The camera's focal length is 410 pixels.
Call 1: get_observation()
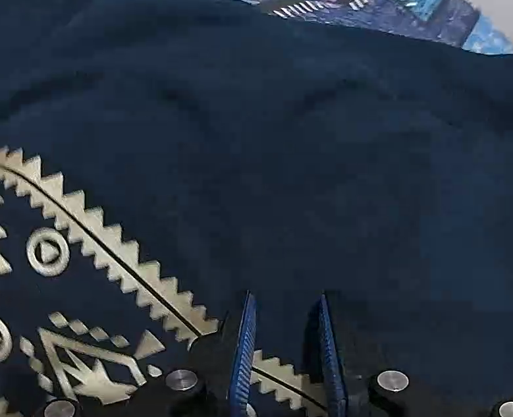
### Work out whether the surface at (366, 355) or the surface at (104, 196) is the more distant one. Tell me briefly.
I'd go with the surface at (104, 196).

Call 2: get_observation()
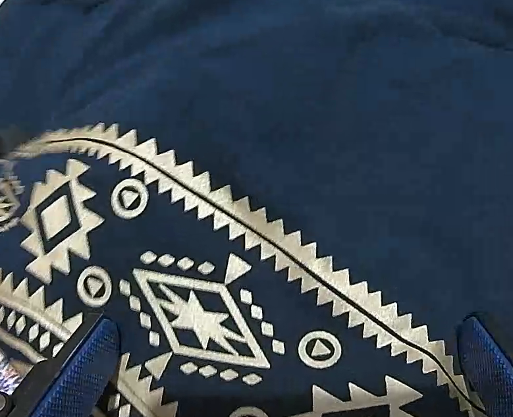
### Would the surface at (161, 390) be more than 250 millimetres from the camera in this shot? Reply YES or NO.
NO

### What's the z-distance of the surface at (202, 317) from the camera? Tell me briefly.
That's 112 millimetres.

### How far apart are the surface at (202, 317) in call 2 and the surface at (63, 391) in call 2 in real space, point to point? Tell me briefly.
Estimated: 46 millimetres.

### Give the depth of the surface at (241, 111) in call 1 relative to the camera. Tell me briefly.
Looks like 139 millimetres.

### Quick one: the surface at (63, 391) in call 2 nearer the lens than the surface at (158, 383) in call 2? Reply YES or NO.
YES

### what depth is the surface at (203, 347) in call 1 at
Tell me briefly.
90 millimetres.

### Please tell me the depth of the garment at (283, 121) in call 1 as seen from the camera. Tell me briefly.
Its depth is about 141 millimetres.

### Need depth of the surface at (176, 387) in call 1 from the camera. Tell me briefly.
74 millimetres.

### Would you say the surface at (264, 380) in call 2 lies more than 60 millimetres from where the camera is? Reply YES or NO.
YES

